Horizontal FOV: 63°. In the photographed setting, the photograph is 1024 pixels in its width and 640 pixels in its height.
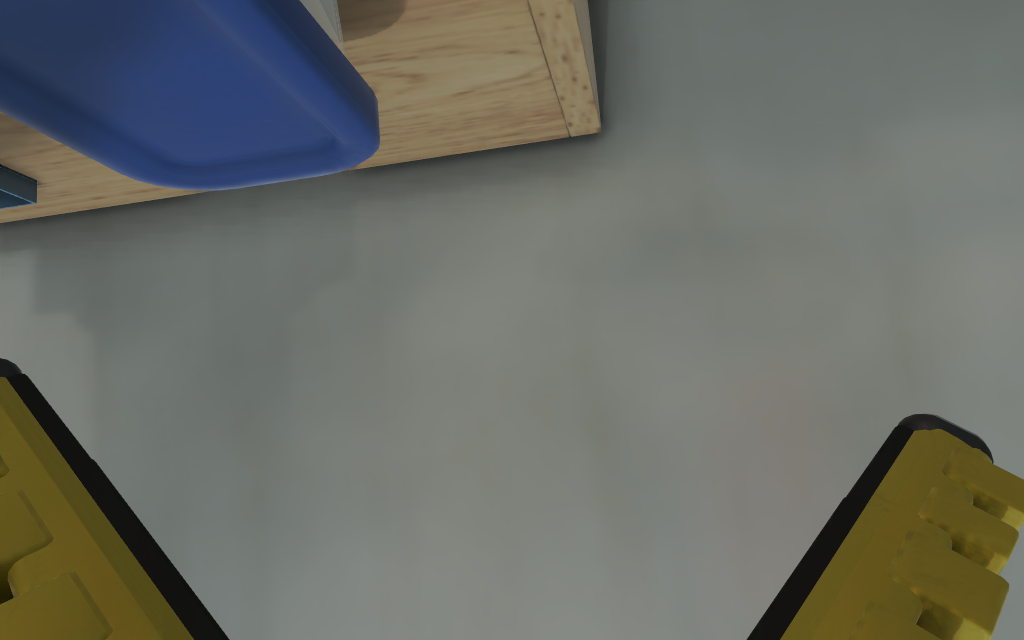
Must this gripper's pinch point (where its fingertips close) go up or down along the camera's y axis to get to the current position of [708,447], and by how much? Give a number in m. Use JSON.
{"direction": "down", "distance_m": 0.049}

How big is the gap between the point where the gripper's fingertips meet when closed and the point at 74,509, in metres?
0.053

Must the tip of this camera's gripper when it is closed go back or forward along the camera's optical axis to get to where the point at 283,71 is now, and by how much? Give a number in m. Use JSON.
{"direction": "forward", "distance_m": 0.116}

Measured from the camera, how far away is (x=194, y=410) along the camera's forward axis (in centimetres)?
49.5

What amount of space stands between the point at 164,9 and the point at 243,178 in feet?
0.358

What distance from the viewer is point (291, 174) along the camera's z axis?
31.5 cm

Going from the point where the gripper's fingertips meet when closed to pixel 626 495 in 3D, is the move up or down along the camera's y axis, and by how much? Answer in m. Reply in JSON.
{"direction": "down", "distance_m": 0.075}

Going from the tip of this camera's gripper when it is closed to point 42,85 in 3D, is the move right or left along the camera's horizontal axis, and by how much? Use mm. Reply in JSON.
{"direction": "left", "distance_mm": 131}

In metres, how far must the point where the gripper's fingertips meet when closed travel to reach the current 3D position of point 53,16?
0.168

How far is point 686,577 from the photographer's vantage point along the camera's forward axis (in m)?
0.429

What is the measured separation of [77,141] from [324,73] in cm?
9.1

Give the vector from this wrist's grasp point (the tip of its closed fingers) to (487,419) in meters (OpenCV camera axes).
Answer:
(-0.009, 0.038, 0.340)

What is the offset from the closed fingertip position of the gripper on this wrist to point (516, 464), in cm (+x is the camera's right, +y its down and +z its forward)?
(0.7, 6.1, 33.3)

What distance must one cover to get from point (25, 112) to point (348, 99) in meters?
0.095

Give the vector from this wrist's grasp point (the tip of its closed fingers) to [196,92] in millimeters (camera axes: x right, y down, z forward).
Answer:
(-91, -86, 132)

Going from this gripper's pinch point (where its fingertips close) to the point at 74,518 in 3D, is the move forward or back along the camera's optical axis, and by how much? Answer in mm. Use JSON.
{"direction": "back", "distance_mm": 33}

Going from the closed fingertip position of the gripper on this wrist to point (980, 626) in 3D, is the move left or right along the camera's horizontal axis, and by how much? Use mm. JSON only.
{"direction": "right", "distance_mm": 55}

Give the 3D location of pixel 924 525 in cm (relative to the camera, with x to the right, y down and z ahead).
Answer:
(5.0, 2.5, 10.1)

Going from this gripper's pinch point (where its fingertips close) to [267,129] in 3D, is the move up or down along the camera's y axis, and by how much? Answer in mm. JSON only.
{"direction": "up", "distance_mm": 82}

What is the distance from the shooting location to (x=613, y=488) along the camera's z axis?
443mm
